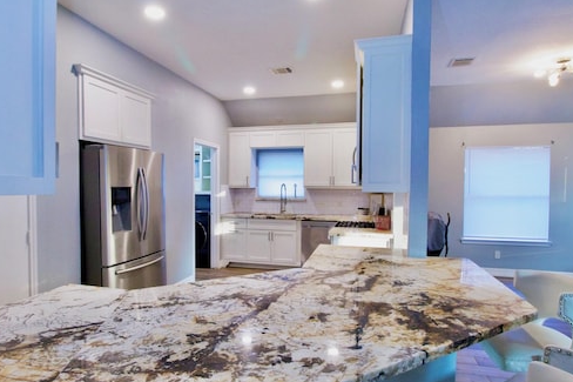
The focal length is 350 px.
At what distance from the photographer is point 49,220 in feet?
8.52

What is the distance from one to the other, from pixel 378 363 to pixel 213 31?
3086mm

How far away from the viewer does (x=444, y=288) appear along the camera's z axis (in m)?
1.59

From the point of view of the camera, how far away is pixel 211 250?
18.4 feet

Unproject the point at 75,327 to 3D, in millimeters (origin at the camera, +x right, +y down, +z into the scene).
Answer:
(-652, 421, 1055)

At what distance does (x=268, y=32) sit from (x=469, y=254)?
4.58 metres

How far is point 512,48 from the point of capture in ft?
12.3

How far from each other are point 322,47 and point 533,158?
12.9 ft

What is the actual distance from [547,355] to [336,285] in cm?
76

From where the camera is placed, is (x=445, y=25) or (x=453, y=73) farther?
(x=453, y=73)

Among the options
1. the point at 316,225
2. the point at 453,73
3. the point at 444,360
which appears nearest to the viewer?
the point at 444,360

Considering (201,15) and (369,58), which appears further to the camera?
(201,15)

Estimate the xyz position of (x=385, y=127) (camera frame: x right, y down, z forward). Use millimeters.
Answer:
(657, -422, 2419)

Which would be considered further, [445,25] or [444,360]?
[445,25]

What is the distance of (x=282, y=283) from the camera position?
62.1 inches

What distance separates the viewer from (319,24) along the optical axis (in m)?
3.08

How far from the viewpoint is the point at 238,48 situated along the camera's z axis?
3.61 metres

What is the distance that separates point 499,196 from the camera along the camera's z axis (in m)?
5.63

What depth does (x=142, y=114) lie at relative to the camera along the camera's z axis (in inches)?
144

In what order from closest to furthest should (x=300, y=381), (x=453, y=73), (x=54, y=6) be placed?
(x=300, y=381) → (x=54, y=6) → (x=453, y=73)

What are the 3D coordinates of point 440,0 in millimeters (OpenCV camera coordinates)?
(1153, -1427, 2766)

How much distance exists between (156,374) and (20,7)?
1.01 m

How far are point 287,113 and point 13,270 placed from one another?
14.4ft
